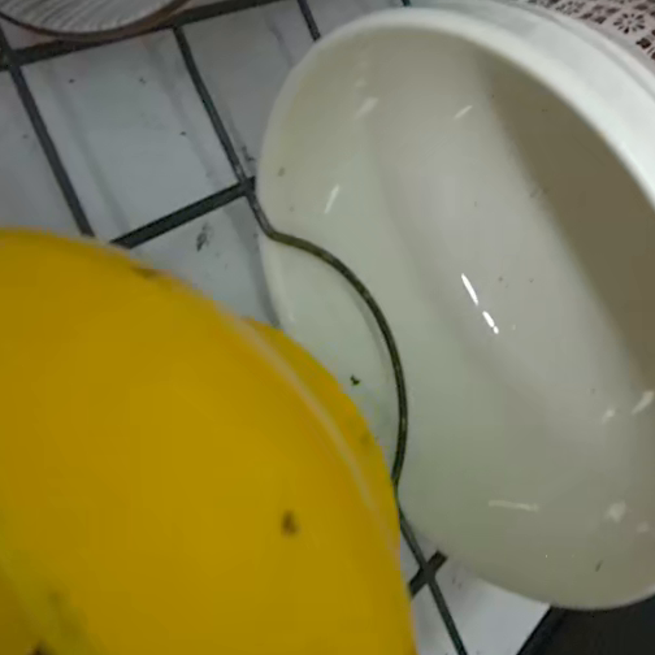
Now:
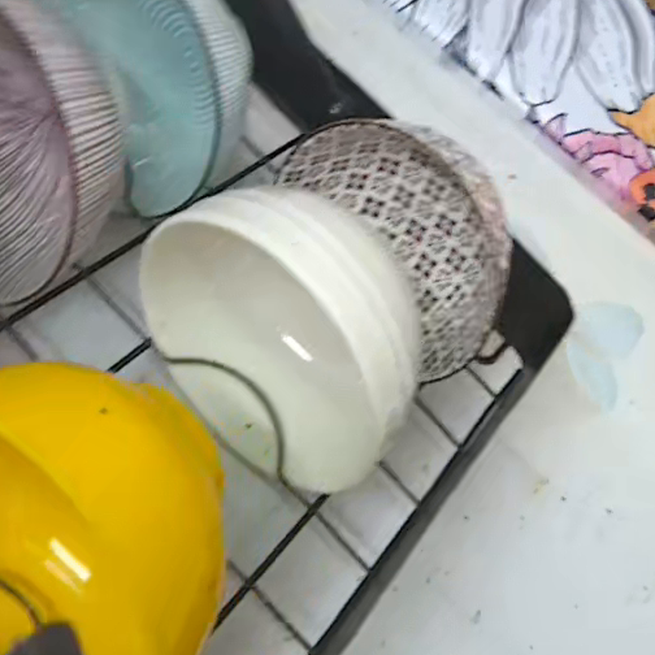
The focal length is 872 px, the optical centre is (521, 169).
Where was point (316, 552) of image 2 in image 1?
hidden
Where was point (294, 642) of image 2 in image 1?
out of view
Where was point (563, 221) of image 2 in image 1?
out of view
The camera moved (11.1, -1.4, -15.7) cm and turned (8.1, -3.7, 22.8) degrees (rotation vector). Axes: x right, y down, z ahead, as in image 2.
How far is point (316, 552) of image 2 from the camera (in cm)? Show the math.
In image 1: hidden, so can't triangulate
Depth ≈ 35.2 cm
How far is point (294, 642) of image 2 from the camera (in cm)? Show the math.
In image 1: out of view, so can't triangulate
Depth ≈ 32.9 cm
